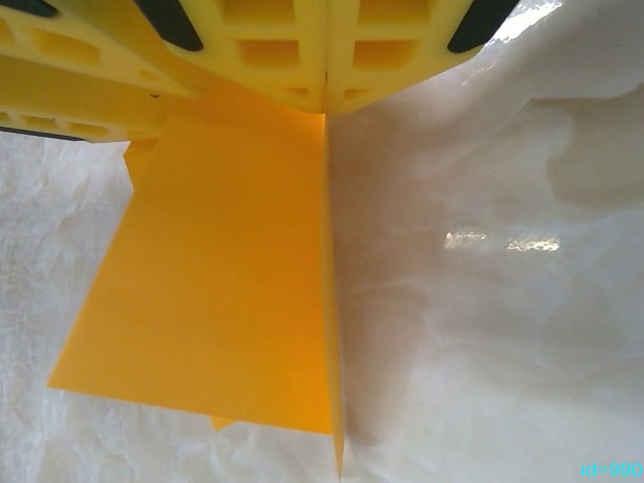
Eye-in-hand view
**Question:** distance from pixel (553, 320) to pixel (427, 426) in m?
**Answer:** Around 0.042 metres.

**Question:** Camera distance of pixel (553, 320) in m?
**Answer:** Around 0.085 metres.

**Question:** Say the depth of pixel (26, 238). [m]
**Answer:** Around 0.301 metres.

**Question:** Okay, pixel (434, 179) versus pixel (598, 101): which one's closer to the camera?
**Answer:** Pixel (598, 101).

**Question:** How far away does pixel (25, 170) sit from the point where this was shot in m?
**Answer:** Around 0.312 metres.

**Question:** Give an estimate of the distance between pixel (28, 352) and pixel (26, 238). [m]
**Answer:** Around 0.086 metres.

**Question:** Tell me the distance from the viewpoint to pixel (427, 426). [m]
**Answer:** Around 0.101 metres.

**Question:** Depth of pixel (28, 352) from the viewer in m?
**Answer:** Around 0.285 metres.

